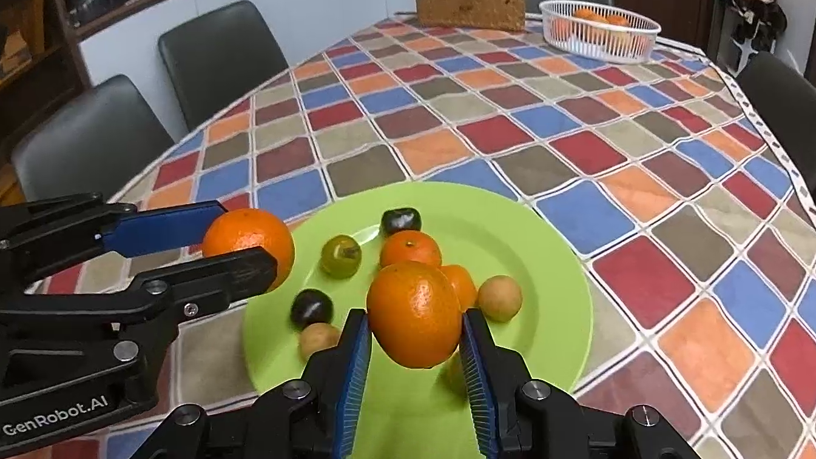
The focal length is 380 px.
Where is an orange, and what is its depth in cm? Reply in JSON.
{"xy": [411, 302], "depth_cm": 10.9}
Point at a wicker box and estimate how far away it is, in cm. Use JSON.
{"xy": [495, 6], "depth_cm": 72.3}
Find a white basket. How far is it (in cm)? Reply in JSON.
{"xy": [606, 42], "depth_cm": 58.5}
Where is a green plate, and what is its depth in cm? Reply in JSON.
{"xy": [414, 428], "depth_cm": 16.8}
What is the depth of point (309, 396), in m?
0.076
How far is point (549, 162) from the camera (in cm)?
35.2
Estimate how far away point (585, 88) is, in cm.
48.6
